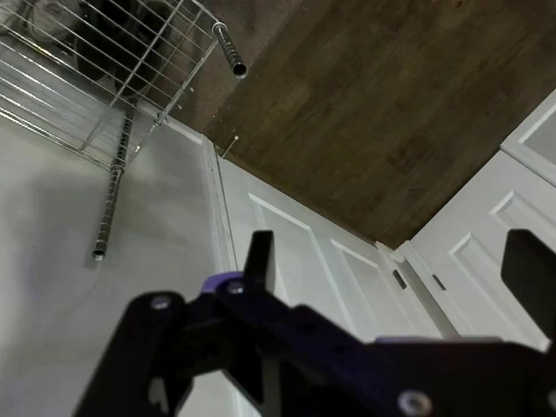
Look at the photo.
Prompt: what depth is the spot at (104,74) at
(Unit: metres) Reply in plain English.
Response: In camera coordinates, the spot at (104,74) has a depth of 1.33 meters.

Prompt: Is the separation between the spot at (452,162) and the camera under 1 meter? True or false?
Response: false

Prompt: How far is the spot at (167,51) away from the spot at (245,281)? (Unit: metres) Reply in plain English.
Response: As the crow flies, the spot at (167,51) to the spot at (245,281) is 1.42 meters.

